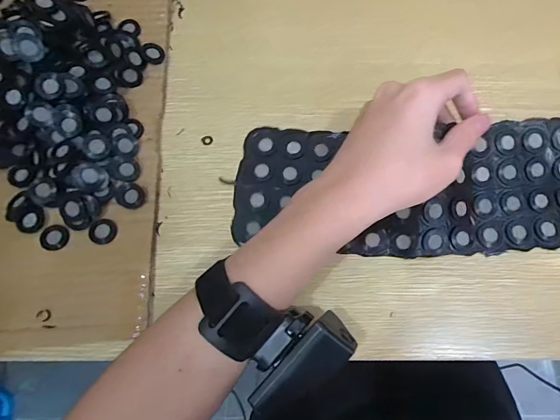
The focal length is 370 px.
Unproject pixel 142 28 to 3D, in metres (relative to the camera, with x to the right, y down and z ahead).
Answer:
(-0.120, -0.160, 0.335)

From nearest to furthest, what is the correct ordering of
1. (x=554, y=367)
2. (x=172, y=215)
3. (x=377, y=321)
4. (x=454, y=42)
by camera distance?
(x=377, y=321) → (x=172, y=215) → (x=454, y=42) → (x=554, y=367)

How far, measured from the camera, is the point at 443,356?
0.833 feet

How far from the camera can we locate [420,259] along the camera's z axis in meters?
0.267

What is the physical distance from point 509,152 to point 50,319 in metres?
0.360

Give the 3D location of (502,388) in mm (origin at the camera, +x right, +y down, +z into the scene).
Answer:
(251, 201, 401)

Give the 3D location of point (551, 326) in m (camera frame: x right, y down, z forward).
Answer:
(0.191, 0.082, 0.247)

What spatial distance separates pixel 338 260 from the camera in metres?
0.270

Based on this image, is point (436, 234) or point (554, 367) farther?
point (554, 367)

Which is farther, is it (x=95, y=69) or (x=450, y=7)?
(x=450, y=7)

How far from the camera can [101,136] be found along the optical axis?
0.292 meters

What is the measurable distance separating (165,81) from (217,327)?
222 millimetres

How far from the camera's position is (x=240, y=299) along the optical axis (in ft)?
0.660

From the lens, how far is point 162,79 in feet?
1.060

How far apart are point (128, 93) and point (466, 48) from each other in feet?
0.970

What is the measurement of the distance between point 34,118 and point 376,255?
274 millimetres

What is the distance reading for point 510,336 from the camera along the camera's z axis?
0.817 feet

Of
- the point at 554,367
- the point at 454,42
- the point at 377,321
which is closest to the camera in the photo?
the point at 377,321

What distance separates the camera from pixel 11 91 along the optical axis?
29.3 centimetres

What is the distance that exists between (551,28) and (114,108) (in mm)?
401

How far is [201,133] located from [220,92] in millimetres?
41

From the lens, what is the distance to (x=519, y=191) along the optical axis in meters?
0.271
